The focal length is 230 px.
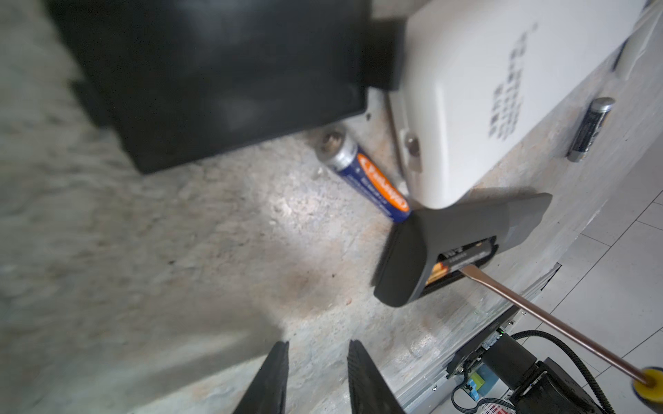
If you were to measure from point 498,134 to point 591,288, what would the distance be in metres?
0.74

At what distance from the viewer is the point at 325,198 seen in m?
0.07

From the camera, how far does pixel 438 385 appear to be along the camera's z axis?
0.40 metres

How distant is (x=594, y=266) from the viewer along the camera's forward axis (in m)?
0.51

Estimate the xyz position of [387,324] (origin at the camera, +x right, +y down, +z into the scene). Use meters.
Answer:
(0.044, 0.064, 0.152)

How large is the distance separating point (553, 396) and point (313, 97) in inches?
19.59

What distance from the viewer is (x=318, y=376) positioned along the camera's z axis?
0.14m

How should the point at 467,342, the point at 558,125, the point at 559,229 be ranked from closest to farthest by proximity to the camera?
1. the point at 558,125
2. the point at 559,229
3. the point at 467,342

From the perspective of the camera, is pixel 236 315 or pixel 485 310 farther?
pixel 485 310

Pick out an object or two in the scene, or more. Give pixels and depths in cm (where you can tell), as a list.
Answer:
- white remote control [502, 89]: 6.1 cm
- screwdriver [553, 321]
- black remote control [459, 229]: 10.0 cm
- blue-and-orange battery [362, 179]: 6.4 cm

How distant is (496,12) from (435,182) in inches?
1.49

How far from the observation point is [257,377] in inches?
2.79

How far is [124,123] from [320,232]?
5.5 centimetres

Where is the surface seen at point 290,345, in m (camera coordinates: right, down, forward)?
(-0.013, 0.052, 0.103)

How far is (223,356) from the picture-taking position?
0.08 m

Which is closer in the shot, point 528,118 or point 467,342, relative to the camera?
point 528,118

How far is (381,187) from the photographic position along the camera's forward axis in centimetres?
6.9

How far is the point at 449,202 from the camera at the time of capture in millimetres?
79
